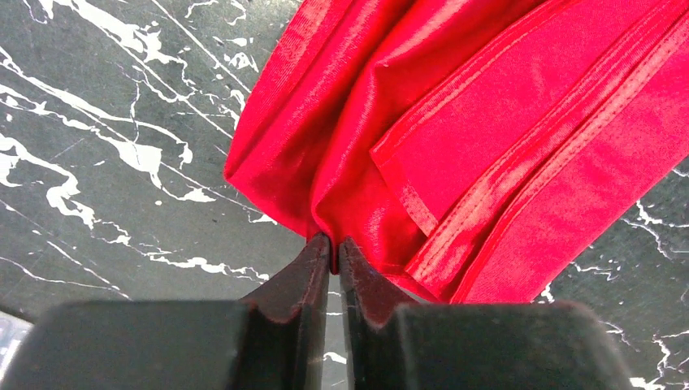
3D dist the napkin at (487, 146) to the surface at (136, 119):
15.3 centimeters
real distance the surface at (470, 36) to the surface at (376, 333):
12.9 centimeters
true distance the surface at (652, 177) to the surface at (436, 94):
11.6 centimeters
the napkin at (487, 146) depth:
15.6 centimeters
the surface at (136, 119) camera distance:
14.8 centimeters
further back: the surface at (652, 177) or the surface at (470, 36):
The surface at (652, 177)
